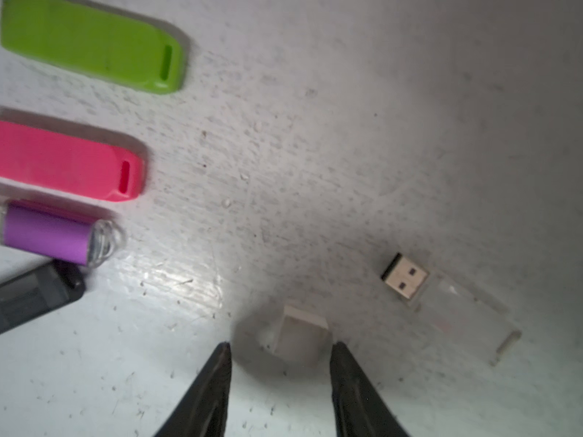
Checking: how far is the point at 475,74 from my camera right now? Use mm.
=> 89 mm
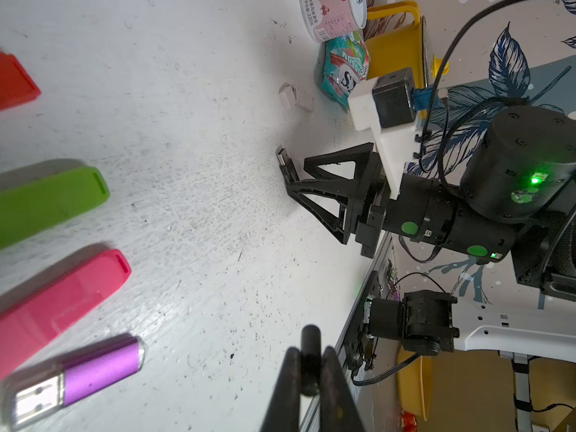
Checking: how far is the point at 67,355 from my camera right now? Use mm.
=> 130 mm
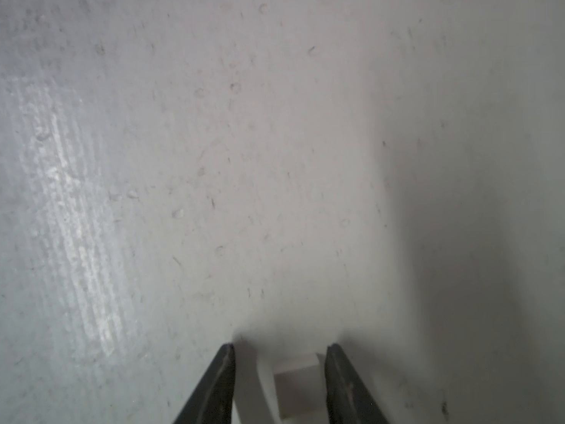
Checking: how far is the point at 446,8 from my camera right now? Use mm.
=> 109 mm
